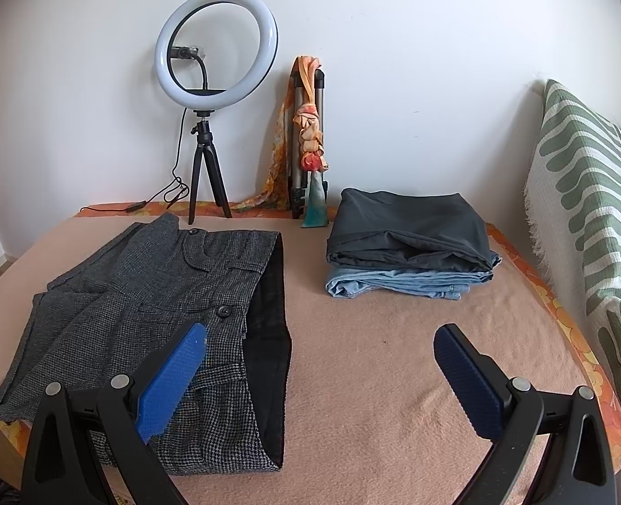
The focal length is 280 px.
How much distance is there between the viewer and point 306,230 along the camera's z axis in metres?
0.537

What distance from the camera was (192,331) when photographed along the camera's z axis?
0.095 metres

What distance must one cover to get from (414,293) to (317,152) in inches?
11.71

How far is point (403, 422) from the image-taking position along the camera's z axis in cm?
21.6

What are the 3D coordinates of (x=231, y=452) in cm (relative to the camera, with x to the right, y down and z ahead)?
(-6.0, 15.0, 16.0)

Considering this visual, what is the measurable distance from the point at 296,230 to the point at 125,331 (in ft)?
1.190

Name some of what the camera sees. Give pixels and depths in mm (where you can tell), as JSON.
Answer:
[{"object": "green patterned pillow", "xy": [598, 231]}, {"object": "tripod", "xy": [205, 136], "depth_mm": 481}, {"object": "orange scarf", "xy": [309, 133], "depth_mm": 462}, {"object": "pants", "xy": [147, 312], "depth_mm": 293}, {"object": "bare blanket", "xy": [384, 366], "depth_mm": 281}]

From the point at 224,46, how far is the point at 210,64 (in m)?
0.050

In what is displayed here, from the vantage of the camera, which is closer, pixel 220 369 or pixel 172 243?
pixel 220 369

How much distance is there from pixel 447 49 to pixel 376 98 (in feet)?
0.765

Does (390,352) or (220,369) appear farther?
(390,352)

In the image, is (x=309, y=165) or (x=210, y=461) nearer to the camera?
(x=210, y=461)

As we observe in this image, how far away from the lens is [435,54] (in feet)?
1.500

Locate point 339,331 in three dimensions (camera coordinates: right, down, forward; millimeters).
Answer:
(37, 100, 338)

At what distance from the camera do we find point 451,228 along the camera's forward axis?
0.365 meters

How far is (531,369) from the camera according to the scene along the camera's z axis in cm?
23.5

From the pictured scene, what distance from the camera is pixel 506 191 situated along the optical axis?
0.553 m

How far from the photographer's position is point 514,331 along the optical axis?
0.309 meters
